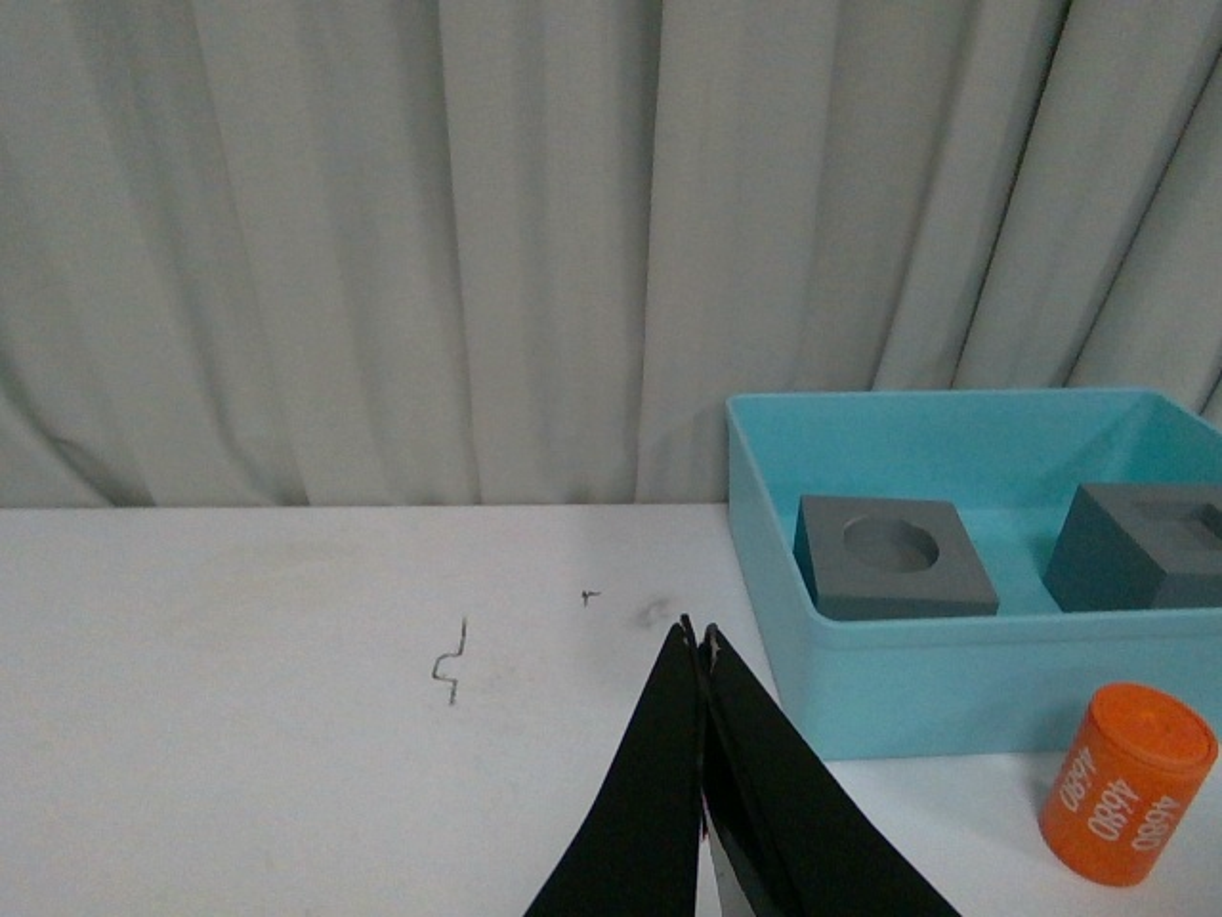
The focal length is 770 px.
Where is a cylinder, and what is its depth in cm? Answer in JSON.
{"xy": [1142, 753], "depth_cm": 30.2}
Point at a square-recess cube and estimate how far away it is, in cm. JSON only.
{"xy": [1138, 545], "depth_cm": 41.5}
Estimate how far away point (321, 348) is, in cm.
50.7
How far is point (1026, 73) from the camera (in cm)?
43.7
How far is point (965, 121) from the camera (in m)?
0.441
